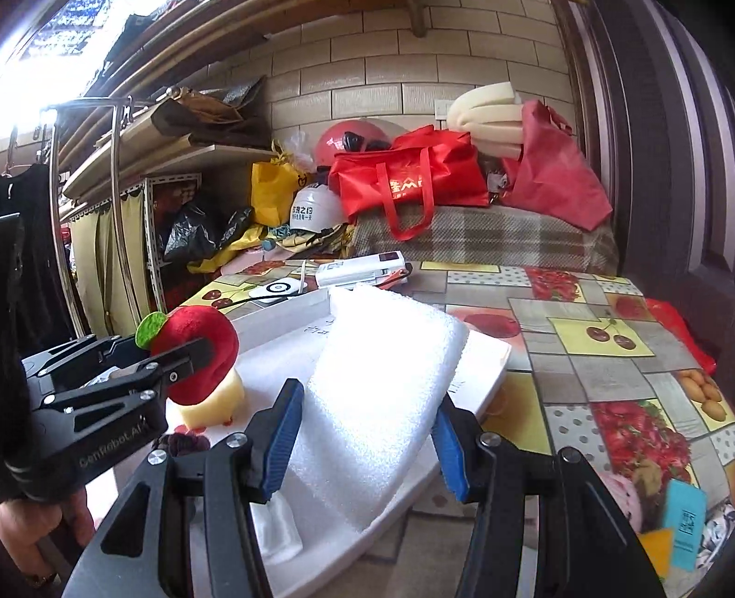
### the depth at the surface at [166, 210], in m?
0.858 m

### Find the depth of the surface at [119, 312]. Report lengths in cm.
80.8 cm

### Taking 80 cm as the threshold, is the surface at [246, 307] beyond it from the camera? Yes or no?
no

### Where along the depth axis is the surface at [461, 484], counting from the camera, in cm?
6.2 cm

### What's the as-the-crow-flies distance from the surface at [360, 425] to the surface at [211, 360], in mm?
109 mm

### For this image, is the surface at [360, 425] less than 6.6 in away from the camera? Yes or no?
yes

